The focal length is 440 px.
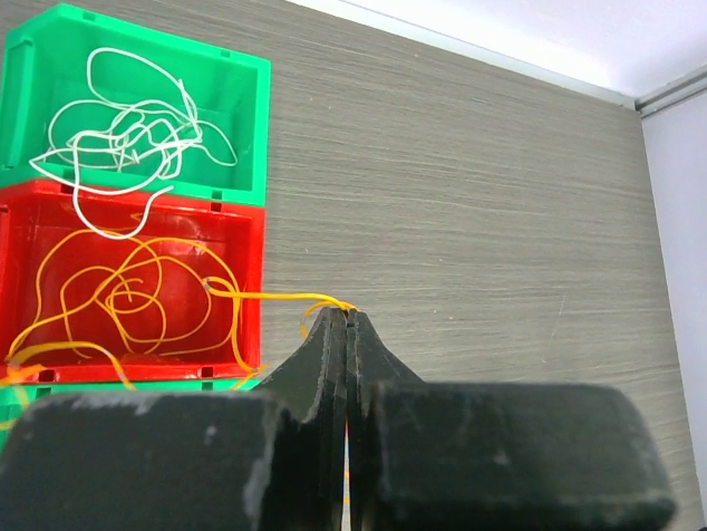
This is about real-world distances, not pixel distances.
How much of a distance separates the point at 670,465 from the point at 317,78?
2.218 ft

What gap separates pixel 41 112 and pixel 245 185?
15.5cm

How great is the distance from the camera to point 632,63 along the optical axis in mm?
638

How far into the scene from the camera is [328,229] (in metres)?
0.427

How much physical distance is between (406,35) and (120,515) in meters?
0.578

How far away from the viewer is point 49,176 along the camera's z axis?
25.9 cm

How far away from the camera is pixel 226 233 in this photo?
1.097ft

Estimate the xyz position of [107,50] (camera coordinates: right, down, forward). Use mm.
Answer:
(-176, -153, 310)

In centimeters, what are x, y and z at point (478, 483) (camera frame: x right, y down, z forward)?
(0.9, 1.5, 3.0)

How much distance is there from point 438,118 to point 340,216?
186mm

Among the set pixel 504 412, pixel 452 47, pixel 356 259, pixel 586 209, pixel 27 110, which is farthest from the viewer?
pixel 586 209

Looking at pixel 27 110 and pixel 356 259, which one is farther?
pixel 356 259

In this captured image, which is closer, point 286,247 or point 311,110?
point 286,247

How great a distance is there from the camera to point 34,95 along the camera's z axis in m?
0.303

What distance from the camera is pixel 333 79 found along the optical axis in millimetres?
462

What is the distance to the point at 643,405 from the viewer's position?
58.6 cm

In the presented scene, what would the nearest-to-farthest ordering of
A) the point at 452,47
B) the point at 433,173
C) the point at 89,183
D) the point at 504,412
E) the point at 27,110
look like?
the point at 504,412 < the point at 89,183 < the point at 27,110 < the point at 433,173 < the point at 452,47

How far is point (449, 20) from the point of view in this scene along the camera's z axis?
1.758 ft

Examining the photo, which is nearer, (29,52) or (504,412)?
(504,412)

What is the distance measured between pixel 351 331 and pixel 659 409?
26.19 inches

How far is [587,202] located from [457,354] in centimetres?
31.6

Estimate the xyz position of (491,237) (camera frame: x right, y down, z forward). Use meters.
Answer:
(0.163, -0.034, 0.517)

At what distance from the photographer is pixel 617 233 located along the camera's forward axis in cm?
62.7
